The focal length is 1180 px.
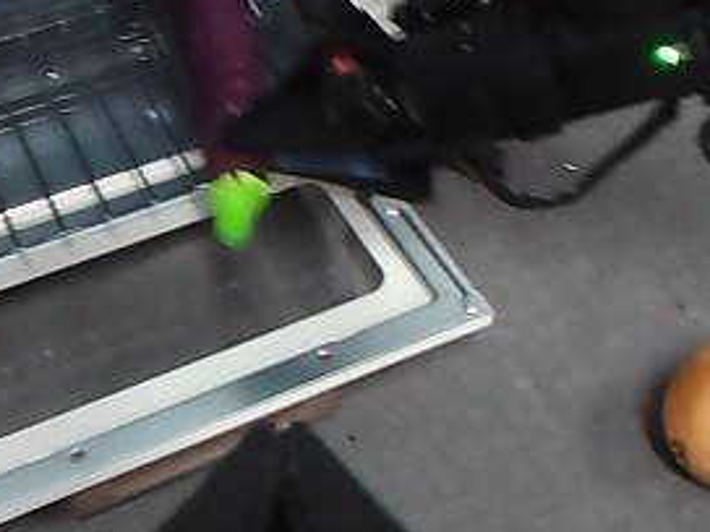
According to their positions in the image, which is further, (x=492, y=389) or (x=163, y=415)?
(x=492, y=389)

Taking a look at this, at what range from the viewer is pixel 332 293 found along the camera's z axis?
63.6 cm

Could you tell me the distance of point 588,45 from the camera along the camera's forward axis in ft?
1.45

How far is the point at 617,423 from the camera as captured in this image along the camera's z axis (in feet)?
1.92

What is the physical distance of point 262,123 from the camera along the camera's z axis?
1.723ft

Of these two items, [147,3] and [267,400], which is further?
[147,3]

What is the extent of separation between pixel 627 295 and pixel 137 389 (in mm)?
265

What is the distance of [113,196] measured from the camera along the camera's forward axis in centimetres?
62.3

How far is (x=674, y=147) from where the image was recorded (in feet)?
2.33

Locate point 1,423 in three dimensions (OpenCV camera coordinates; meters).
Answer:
(-0.175, 0.078, 0.581)

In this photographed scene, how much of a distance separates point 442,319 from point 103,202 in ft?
0.63

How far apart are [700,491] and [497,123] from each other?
0.686 ft

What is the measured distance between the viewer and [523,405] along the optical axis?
59.1cm

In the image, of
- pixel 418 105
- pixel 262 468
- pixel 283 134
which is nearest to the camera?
pixel 262 468

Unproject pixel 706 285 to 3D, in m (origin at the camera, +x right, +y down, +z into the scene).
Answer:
(0.185, 0.010, 0.642)

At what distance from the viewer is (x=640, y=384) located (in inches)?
23.60

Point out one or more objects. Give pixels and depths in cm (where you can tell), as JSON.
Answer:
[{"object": "eggplant", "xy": [212, 40], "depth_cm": 59.7}, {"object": "lowered door", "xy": [184, 353]}]

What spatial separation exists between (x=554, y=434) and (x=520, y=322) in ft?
0.23
